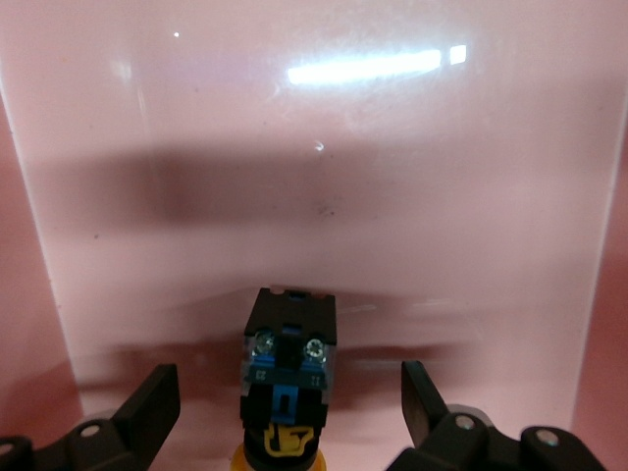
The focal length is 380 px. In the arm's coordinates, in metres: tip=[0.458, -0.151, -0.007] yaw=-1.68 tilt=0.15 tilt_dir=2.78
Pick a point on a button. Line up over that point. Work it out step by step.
Button: at (287, 377)
Going straight down, the gripper lands at: (291, 375)
Error right in the image ~ 0.003 m
Error up in the image ~ 0.025 m
Image right, in the arm's axes = (cos(yaw), sin(yaw)) = (cos(-1.68), sin(-1.68)) = (-0.109, -0.994)
Image up, in the arm's axes = (-sin(yaw), cos(yaw)) = (0.994, -0.109)
Move = error right * image right + error up * image up = 0.003 * (-0.109, -0.994) + 0.025 * (0.994, -0.109) = (0.025, -0.006) m
Goal = tip + move = (0.458, -0.151) + (0.025, -0.006) = (0.483, -0.157) m
Length of the move = sqrt(0.025**2 + (-0.006)**2) = 0.026 m
Already lined up (within 0.02 m)? 0.026 >= 0.02, so no
